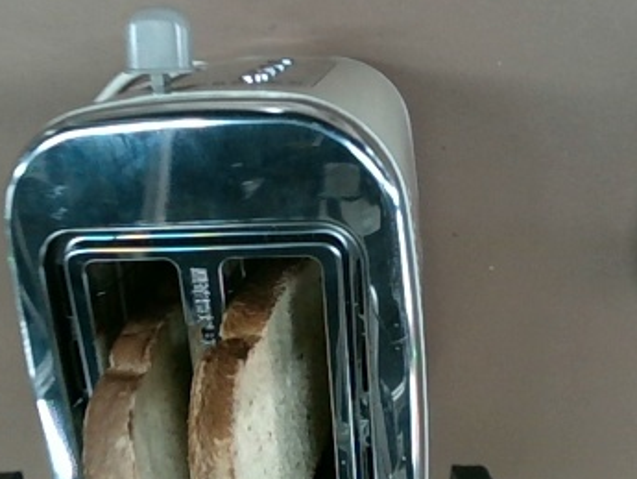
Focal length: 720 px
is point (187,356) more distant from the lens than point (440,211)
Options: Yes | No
No
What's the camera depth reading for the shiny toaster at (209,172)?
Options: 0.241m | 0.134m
0.241m
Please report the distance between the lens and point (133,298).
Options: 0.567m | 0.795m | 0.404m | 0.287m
0.287m
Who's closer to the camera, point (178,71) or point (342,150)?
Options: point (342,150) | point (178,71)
point (342,150)
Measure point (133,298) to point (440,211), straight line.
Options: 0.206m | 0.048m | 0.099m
0.206m
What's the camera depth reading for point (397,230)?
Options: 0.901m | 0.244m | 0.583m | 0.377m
0.244m
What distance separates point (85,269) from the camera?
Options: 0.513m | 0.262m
0.262m
